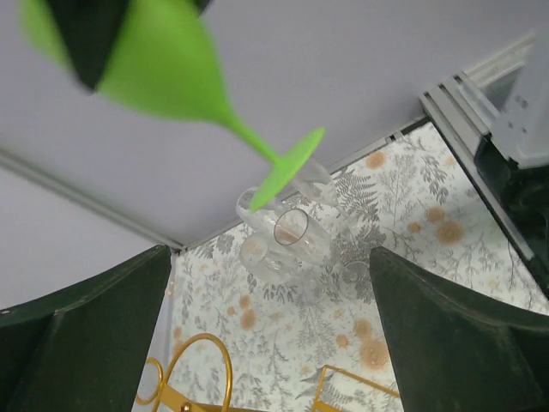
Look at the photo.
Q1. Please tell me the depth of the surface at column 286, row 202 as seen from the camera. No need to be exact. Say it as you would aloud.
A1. Thirty inches.

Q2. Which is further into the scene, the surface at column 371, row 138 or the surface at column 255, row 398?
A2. The surface at column 371, row 138.

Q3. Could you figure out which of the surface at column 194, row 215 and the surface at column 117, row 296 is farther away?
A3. The surface at column 194, row 215.

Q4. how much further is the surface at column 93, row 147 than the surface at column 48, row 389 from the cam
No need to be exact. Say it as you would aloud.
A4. Twenty-four inches.

